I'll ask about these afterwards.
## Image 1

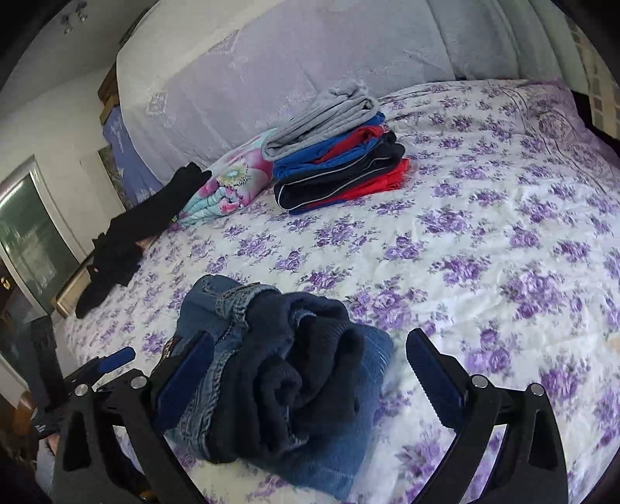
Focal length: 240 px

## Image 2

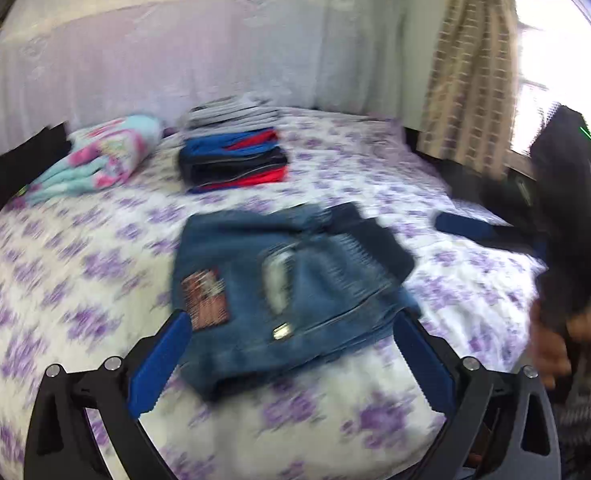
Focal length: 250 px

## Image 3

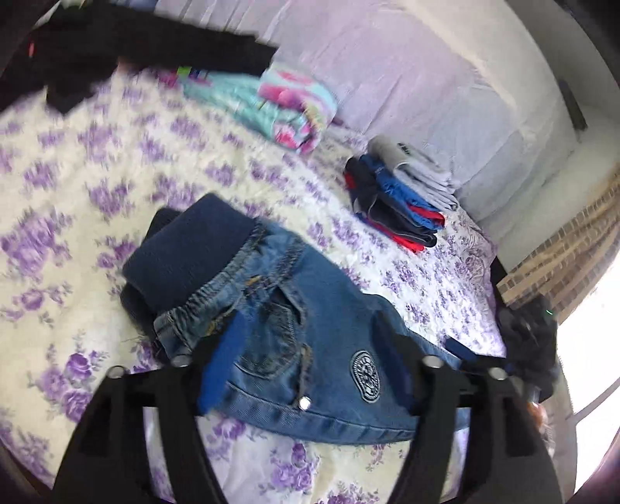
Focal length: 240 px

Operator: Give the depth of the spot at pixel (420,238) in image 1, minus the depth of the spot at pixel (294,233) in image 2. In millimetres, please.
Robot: 40 mm
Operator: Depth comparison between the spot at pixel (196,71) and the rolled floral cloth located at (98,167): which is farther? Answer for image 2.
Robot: the spot at pixel (196,71)
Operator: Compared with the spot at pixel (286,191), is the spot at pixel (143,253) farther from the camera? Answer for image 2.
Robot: no
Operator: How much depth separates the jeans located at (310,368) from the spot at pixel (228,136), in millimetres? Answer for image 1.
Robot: 757 mm
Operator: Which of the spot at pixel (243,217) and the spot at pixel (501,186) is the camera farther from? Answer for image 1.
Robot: the spot at pixel (243,217)
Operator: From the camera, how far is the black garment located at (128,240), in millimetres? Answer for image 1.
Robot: 679 mm
